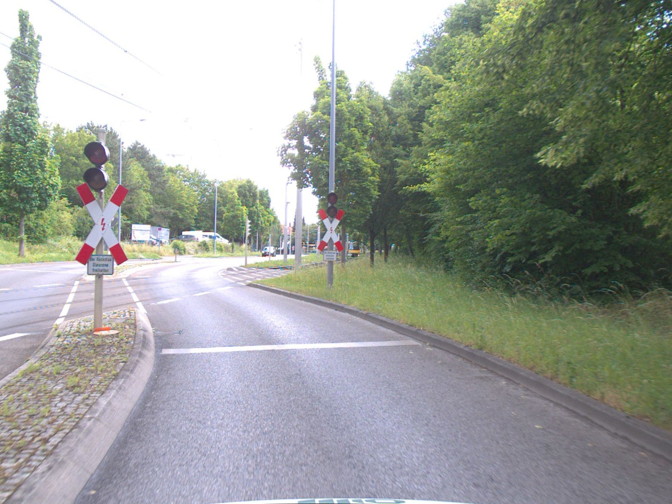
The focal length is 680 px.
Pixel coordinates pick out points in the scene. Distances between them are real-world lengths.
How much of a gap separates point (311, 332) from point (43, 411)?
22.4 ft

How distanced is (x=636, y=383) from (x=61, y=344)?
7354mm

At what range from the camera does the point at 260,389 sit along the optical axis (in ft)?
24.0

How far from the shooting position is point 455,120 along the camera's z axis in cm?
1779

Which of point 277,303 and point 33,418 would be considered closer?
point 33,418

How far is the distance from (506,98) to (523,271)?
5328mm

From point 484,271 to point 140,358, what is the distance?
15024 mm

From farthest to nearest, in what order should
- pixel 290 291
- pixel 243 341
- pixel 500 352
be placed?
pixel 290 291 > pixel 243 341 > pixel 500 352

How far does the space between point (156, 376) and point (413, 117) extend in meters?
32.4

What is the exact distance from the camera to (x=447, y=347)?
10.1 meters

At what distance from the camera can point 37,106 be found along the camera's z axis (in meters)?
38.2

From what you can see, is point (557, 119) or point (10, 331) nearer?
point (557, 119)

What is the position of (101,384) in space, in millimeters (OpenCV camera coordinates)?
(-2355, 1268, 6747)

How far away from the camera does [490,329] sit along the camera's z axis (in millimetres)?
11055

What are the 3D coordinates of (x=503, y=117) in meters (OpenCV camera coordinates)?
(3.56, -2.72, 14.52)

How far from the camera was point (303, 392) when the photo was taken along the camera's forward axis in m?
7.20

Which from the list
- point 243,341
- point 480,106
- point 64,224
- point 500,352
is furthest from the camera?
point 64,224

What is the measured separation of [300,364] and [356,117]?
21.8 meters

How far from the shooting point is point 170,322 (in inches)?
537

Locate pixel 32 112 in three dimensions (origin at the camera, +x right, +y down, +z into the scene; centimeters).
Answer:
(-1716, -751, 3775)

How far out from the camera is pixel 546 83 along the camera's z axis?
7.93 metres

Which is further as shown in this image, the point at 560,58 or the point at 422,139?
the point at 422,139

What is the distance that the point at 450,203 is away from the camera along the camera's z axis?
24.9m
